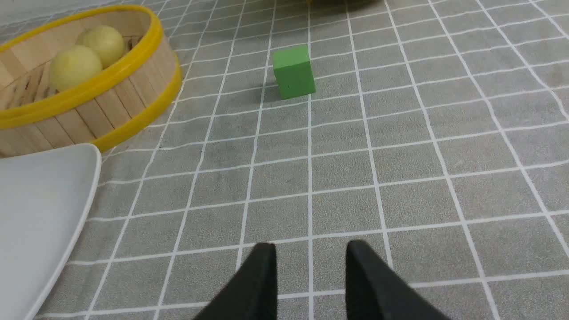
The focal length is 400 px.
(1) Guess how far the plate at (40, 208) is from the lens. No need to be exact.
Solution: 0.34 metres
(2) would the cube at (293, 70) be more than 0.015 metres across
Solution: yes
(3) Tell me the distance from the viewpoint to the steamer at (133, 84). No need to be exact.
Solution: 0.39 metres
